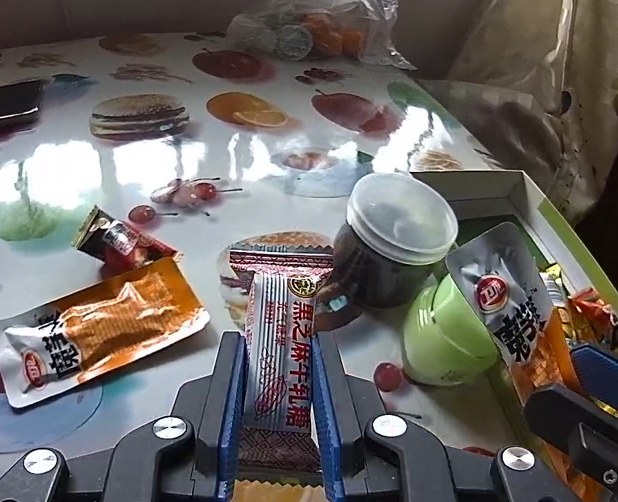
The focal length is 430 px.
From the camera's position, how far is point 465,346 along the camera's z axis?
0.207 meters

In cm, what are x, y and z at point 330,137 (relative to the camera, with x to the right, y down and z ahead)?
(2.1, -10.7, 39.3)

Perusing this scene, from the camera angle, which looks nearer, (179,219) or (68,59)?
(179,219)

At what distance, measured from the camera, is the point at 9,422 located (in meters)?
0.163

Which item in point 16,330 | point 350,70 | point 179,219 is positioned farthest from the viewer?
point 350,70

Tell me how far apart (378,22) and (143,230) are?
0.379 meters

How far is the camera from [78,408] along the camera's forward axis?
0.594 feet

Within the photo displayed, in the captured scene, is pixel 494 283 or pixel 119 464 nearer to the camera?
pixel 119 464

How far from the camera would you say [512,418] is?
233 millimetres

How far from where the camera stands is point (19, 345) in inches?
7.31

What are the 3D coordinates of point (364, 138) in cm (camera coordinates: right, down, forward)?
(5.6, -11.1, 40.9)

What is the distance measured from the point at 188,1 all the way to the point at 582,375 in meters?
0.603

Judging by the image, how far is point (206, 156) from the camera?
334mm

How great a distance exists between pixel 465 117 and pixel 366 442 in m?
0.708

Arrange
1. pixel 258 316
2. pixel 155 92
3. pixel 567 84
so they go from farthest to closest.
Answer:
pixel 567 84, pixel 155 92, pixel 258 316

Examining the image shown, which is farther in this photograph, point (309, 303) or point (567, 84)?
point (567, 84)

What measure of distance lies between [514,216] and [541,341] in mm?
275

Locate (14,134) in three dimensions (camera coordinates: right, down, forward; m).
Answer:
(-0.258, -0.102, 0.298)

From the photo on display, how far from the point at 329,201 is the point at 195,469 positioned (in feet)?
0.897

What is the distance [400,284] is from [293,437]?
168mm

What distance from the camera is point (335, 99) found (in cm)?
45.4

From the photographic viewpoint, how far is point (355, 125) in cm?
42.1

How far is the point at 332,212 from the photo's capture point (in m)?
0.323
